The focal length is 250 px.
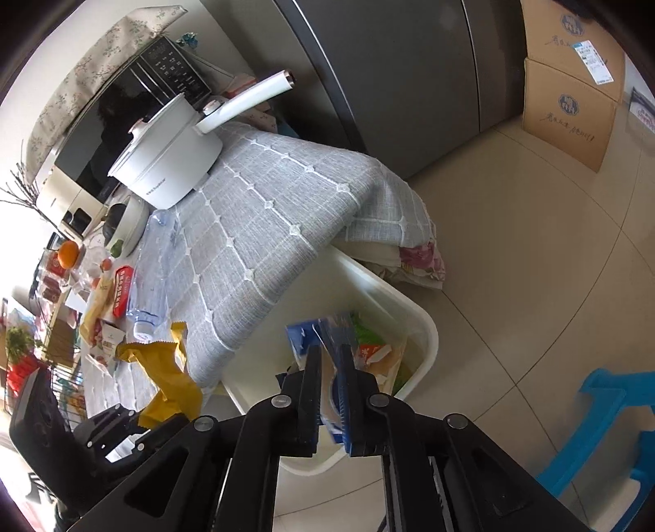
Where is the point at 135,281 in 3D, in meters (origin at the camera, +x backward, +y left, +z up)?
(-0.290, 0.284, 0.010)

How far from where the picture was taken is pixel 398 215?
11.15 inches

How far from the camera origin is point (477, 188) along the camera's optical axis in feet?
1.788

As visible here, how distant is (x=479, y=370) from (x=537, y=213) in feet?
1.399

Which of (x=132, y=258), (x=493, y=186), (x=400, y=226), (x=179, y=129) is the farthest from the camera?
(x=493, y=186)

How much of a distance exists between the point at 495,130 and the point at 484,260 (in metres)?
0.542

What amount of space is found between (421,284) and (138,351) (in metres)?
0.444

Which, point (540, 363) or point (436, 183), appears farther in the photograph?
point (436, 183)

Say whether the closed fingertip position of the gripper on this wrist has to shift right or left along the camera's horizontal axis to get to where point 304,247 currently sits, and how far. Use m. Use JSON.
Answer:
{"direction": "left", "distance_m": 0.026}

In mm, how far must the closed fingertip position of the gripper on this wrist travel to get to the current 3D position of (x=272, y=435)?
68

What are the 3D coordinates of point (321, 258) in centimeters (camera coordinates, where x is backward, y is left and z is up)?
(-31.4, 0.9, 3.7)

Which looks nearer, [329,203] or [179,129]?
[329,203]

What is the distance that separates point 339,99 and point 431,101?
22.9cm

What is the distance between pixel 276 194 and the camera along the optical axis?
0.311m

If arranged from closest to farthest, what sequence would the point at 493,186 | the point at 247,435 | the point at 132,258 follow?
the point at 247,435 < the point at 132,258 < the point at 493,186

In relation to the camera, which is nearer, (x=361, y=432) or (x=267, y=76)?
(x=361, y=432)

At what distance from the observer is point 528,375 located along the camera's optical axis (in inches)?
13.94

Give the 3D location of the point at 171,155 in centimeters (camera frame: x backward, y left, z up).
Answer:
(-35.4, 29.3, 24.6)

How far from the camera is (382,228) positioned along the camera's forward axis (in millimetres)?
293

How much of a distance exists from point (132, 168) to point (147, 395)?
1.299ft

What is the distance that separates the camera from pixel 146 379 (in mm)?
281

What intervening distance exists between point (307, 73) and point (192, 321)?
1.668ft

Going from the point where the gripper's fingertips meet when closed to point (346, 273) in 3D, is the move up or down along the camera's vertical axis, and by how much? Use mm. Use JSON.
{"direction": "up", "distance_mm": 54}

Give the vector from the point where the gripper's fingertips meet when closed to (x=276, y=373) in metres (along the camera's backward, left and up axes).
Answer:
(-0.279, 0.091, -0.110)

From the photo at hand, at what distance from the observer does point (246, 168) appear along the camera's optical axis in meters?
0.381

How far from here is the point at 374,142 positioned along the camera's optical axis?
458mm

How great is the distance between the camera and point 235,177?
381 millimetres
